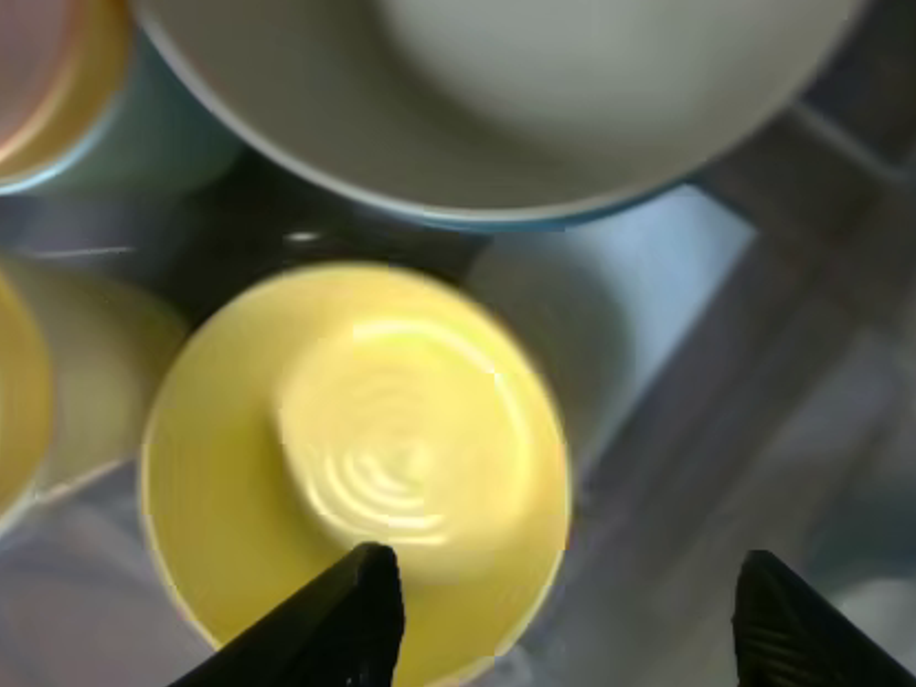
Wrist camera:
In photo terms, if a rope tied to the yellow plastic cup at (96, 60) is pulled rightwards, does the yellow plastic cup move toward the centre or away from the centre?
Toward the centre.
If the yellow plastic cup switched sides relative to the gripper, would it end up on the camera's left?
No.
